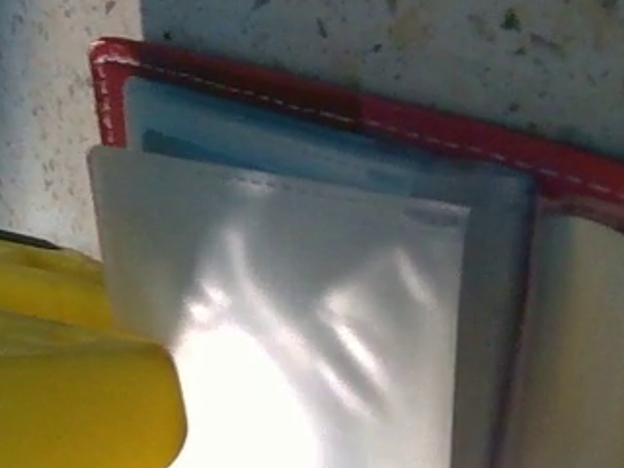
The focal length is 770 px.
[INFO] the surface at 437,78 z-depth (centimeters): 9
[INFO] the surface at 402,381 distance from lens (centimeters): 9
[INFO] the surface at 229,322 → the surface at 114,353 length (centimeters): 2
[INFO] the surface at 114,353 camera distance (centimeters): 9
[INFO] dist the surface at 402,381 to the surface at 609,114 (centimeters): 4
